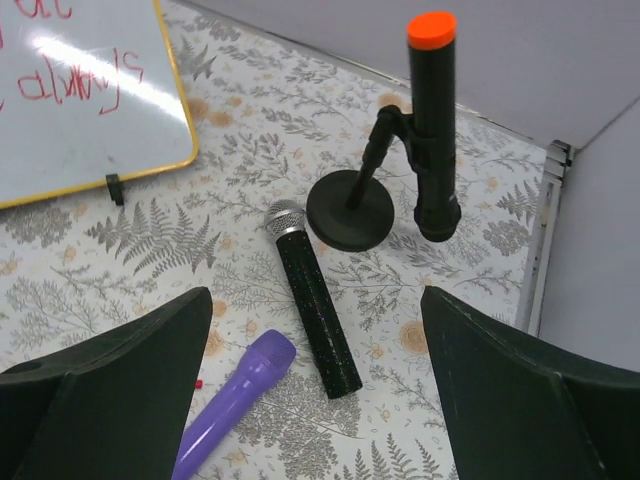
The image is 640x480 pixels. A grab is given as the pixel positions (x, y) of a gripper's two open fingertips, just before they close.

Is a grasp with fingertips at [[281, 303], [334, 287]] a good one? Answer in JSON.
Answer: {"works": true}

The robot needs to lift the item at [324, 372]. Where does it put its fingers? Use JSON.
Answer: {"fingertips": [[284, 303], [332, 289]]}

